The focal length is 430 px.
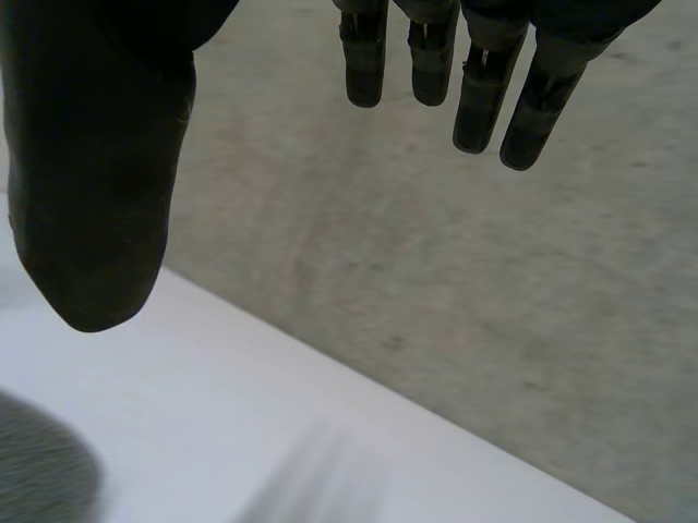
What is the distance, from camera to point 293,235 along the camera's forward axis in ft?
2.307

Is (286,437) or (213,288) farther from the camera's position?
(213,288)

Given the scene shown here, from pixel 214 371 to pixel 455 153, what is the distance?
17.51 inches

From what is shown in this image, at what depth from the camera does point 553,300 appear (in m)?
0.605

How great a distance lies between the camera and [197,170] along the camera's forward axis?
0.741 m

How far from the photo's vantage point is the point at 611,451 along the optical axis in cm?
60.0

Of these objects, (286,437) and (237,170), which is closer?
(286,437)

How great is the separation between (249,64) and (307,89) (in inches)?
4.39

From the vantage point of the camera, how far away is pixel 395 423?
58.3cm

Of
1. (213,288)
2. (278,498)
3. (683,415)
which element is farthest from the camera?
(213,288)

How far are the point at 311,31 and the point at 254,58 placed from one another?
0.103 meters

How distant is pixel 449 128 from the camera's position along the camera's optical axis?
0.625 meters

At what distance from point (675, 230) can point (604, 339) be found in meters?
0.170

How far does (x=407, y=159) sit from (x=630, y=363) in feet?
1.388

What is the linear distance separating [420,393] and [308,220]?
1.066 feet

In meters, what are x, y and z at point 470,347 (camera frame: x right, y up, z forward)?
(0.187, -0.133, 0.641)

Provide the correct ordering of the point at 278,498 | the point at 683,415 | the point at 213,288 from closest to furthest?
the point at 278,498, the point at 683,415, the point at 213,288

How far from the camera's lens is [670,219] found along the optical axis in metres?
0.559

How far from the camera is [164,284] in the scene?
2.295 feet

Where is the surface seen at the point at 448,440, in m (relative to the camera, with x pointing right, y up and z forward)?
(0.145, -0.255, 0.597)

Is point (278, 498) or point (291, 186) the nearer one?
point (278, 498)

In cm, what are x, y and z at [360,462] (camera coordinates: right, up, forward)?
(1.7, -22.7, 47.4)

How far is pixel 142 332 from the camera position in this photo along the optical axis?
1.758ft
